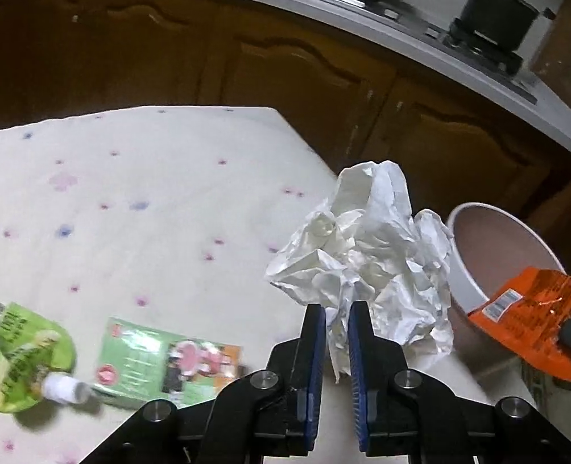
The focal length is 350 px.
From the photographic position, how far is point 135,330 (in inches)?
7.62

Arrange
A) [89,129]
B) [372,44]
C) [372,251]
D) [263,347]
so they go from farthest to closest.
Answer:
[372,44] → [89,129] → [263,347] → [372,251]

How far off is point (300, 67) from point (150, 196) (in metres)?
0.566

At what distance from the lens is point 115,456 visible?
50 millimetres

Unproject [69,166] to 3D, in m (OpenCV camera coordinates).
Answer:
(-0.222, -0.063, 0.305)

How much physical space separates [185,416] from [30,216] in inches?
11.23

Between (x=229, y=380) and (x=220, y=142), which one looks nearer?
(x=229, y=380)

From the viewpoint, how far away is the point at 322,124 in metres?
0.809

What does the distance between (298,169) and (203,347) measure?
0.768 feet

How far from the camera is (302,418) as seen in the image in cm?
6.5

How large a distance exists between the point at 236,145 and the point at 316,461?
31.6cm

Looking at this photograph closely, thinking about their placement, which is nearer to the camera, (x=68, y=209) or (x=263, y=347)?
(x=263, y=347)

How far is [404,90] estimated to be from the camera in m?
0.695

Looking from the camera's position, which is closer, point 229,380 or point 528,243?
point 229,380

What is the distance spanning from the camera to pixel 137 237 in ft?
0.901

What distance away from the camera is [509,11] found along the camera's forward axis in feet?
2.125

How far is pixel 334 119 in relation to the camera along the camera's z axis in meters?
0.790

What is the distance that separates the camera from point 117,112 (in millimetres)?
379

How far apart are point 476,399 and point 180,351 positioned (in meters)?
0.234

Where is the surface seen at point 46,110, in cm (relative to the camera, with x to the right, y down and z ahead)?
(-94.3, -45.3, 106.9)

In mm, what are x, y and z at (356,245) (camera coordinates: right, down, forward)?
(24, 5, 117)

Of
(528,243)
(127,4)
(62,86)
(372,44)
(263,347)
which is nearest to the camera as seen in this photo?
(263,347)

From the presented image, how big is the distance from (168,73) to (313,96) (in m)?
0.410
